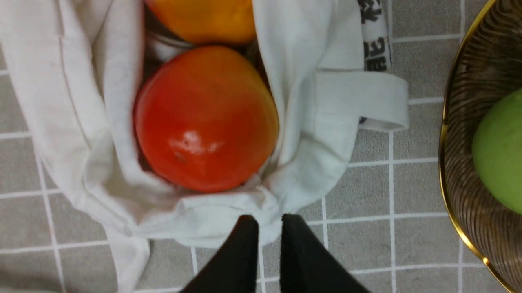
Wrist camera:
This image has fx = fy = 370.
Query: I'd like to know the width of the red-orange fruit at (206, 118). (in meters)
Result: 0.067 m
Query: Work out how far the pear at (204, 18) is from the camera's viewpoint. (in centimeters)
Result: 16.0 cm
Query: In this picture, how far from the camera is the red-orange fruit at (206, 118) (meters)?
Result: 0.164 m
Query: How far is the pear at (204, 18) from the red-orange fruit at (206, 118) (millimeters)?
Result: 43 mm
